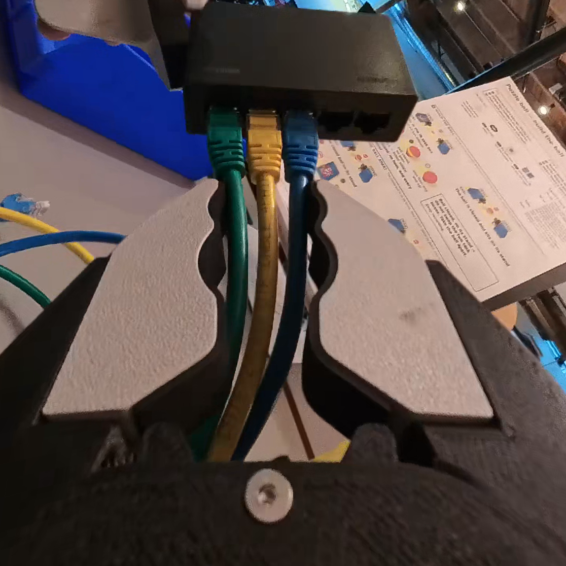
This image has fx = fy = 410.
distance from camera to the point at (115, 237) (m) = 0.300
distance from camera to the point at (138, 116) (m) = 0.381
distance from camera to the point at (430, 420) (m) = 0.068
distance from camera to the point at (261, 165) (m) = 0.130
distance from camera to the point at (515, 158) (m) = 0.564
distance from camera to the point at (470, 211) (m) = 0.527
